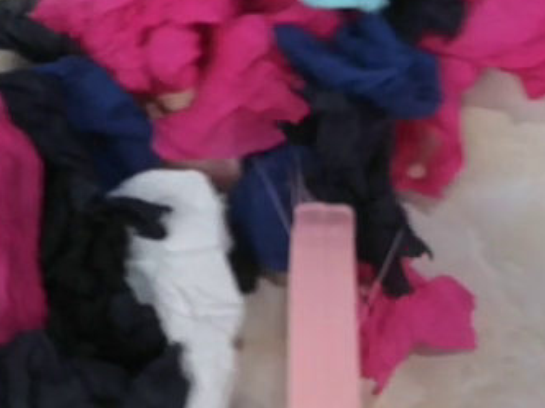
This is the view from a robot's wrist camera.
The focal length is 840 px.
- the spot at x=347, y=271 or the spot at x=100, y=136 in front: spot at x=347, y=271
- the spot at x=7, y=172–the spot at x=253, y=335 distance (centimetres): 9.1
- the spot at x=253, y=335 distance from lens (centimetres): 25.4
